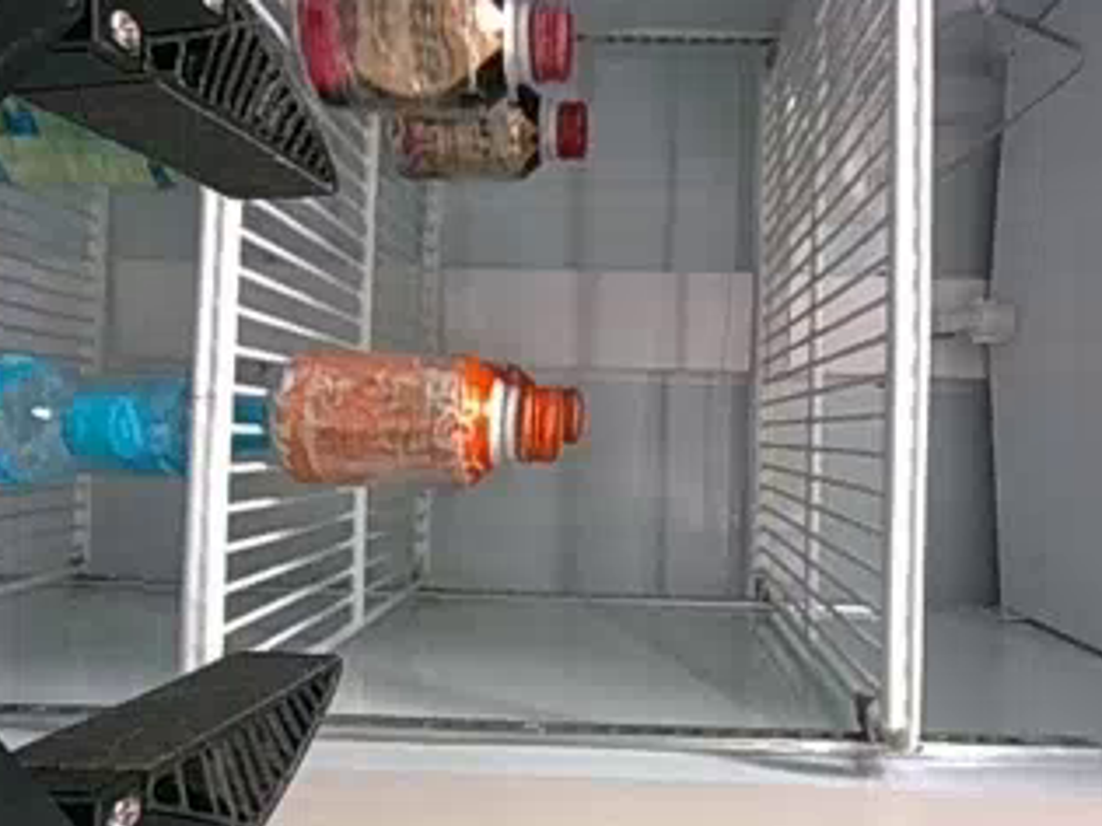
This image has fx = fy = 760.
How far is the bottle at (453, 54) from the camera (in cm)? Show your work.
Physical size ≈ 12.8 cm
Opposite edges: (302, 54), (571, 54)
Size in pixels = 571 − 302 = 269 px
Distance = focal length × physical size ÷ size in pixels = 760 × 12.8 ÷ 269 = 36.2 cm
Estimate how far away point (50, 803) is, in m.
0.085
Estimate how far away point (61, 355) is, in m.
0.607
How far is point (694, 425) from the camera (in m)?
0.647
